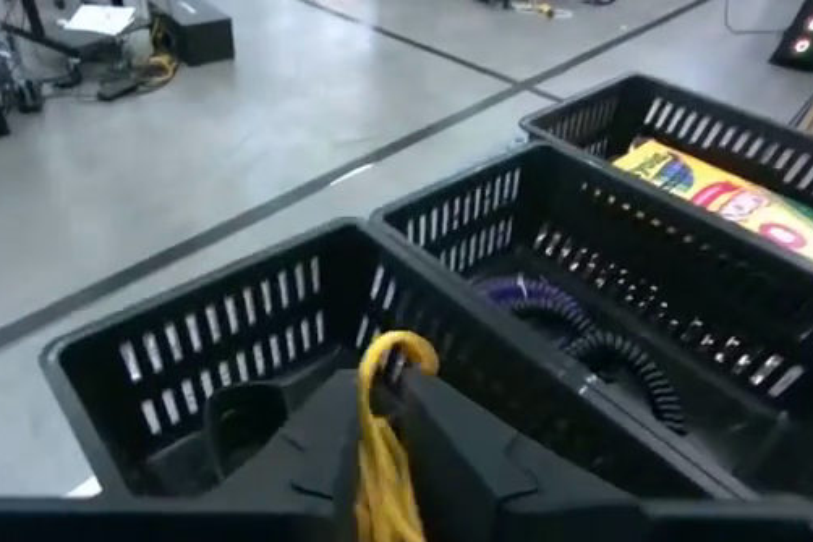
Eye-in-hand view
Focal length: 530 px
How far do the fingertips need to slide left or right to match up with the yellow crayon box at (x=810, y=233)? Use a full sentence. The arm's lateral step to align the jaws with the yellow crayon box at (x=810, y=233) is 0.207 meters right.
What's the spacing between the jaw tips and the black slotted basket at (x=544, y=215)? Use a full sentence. Distance from the claw tips to the black slotted basket at (x=544, y=215) is estimated at 0.194 meters.
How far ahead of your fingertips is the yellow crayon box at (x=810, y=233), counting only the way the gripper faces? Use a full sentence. The along-axis distance from the fingertips to the yellow crayon box at (x=810, y=233) works out to 0.137 meters.
